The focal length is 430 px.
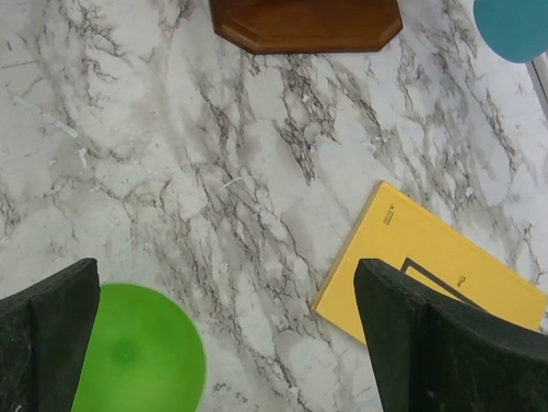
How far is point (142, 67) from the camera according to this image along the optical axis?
40.0 centimetres

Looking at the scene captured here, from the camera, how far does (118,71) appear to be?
1.286 ft

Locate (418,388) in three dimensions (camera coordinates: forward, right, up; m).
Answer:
(0.101, 0.033, -0.042)

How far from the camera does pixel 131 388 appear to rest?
25.6 centimetres

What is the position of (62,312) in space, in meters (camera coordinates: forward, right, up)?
(0.114, -0.058, -0.029)

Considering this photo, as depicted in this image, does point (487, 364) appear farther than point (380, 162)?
No

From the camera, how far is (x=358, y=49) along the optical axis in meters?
0.471

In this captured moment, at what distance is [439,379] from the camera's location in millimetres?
90

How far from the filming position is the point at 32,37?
376mm

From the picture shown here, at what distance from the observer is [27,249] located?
1.099 ft

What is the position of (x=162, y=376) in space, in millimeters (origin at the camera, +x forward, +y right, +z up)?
(255, -68, -103)

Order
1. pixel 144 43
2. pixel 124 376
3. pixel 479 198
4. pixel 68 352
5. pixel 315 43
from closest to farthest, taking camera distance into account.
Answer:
pixel 68 352 → pixel 124 376 → pixel 144 43 → pixel 315 43 → pixel 479 198

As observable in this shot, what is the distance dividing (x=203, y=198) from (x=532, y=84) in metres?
0.434

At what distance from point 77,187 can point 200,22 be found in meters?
0.206

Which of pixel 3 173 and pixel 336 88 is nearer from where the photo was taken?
pixel 3 173

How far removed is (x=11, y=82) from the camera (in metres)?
0.361

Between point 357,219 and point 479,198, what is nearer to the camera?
point 357,219

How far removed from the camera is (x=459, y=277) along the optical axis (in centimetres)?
43.0

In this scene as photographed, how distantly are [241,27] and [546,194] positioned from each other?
1.279 ft

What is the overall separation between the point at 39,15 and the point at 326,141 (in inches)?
11.60

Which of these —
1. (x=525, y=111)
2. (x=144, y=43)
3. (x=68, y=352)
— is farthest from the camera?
(x=525, y=111)

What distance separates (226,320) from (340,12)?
0.337 m

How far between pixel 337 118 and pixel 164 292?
0.243 metres
